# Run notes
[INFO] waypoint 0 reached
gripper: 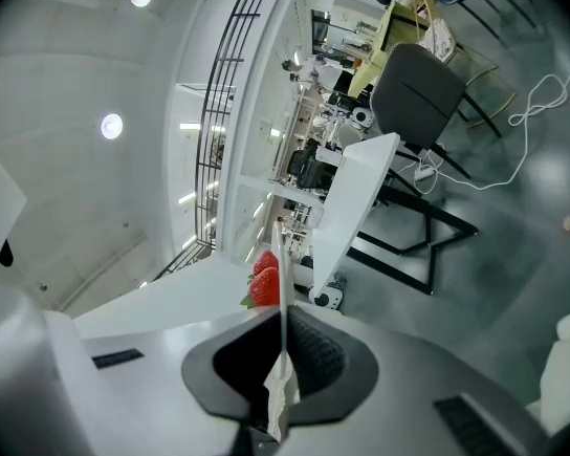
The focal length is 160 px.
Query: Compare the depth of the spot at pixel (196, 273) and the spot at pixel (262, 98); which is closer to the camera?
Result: The spot at pixel (196, 273).
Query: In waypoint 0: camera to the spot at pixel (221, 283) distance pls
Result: 2.18 metres.
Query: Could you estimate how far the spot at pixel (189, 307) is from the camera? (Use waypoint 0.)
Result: 1.70 metres.
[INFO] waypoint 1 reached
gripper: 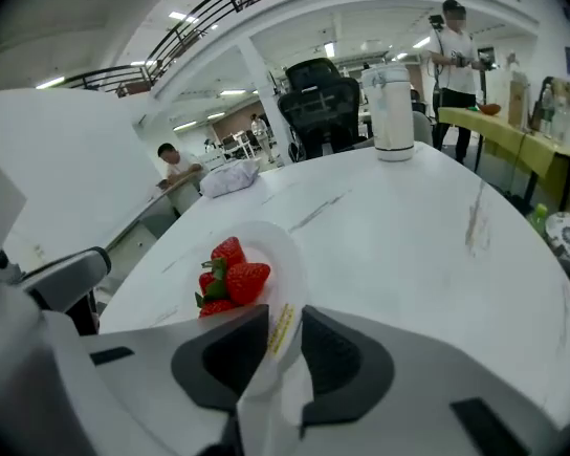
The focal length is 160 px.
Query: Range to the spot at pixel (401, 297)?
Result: 0.10 metres.
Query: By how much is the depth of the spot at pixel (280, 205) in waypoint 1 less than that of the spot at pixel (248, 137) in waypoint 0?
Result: 3.08 metres.
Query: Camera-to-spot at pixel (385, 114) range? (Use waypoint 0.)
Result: 0.51 metres.
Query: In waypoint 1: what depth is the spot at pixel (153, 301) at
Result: 0.19 metres.
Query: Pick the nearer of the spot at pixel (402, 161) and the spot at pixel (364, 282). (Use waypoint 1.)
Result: The spot at pixel (364, 282).
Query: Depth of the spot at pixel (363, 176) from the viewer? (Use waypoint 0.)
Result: 0.58 metres.
